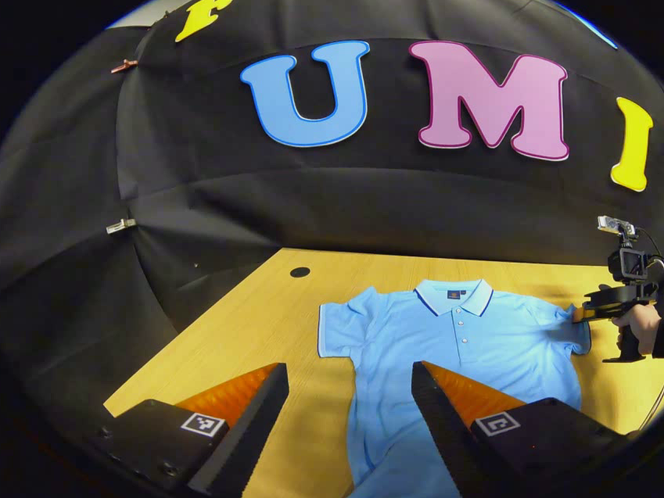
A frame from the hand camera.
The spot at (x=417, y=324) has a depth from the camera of 16 inches.
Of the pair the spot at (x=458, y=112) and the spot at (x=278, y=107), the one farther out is the spot at (x=278, y=107).
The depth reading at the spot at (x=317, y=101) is 18 inches.
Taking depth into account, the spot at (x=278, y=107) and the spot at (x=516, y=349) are 28 inches apart.
